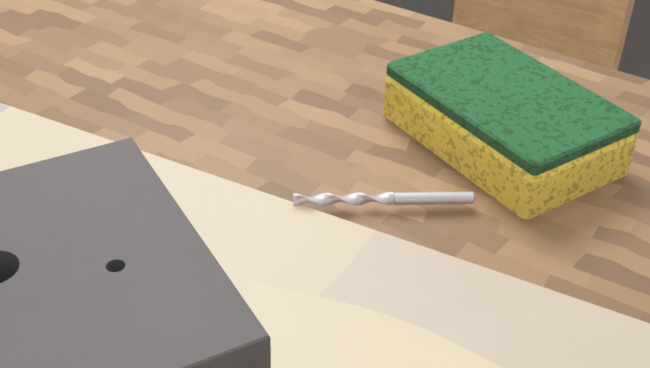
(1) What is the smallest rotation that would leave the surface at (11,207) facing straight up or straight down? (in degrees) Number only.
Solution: 0
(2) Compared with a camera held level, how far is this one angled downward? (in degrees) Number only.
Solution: 36
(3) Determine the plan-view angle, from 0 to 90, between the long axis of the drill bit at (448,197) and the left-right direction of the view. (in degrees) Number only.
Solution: 3
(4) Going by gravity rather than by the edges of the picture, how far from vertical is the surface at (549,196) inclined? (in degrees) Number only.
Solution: 0
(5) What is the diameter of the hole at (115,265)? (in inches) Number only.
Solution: 0.2
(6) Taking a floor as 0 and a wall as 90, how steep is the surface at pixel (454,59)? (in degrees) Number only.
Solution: 0
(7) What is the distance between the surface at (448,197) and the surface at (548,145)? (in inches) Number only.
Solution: 1.6
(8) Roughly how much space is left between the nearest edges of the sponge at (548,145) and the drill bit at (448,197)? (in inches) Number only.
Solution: 0.3
